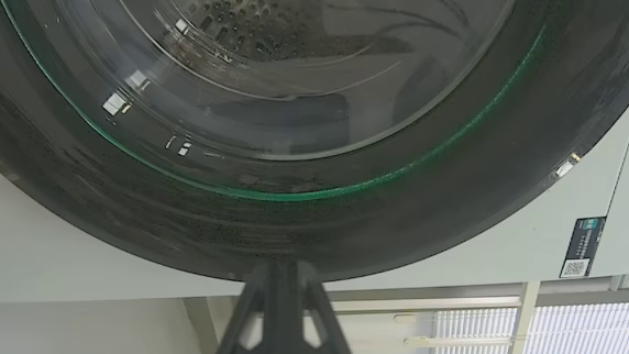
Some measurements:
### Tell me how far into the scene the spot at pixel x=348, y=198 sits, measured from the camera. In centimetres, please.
Somewhere near 43 centimetres.

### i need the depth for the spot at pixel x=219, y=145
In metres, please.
0.44 metres from the camera.

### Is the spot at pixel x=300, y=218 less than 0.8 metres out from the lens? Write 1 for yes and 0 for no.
1

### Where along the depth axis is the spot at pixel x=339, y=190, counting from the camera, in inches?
Estimated at 17 inches.

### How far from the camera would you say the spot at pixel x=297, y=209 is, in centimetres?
Estimated at 44 centimetres.

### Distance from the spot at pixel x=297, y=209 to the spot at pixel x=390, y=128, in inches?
That's roughly 4 inches.

